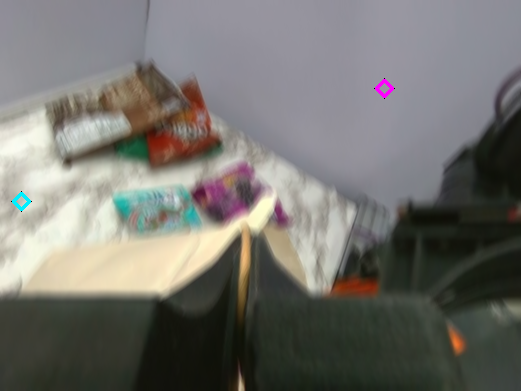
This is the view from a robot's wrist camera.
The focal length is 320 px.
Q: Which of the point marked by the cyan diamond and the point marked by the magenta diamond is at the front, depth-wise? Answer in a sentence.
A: When the point marked by the cyan diamond and the point marked by the magenta diamond are compared by distance to the camera, the closer is the point marked by the cyan diamond.
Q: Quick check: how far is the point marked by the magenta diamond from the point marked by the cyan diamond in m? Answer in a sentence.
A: A string stretched from the point marked by the magenta diamond to the point marked by the cyan diamond would measure 0.733 m.
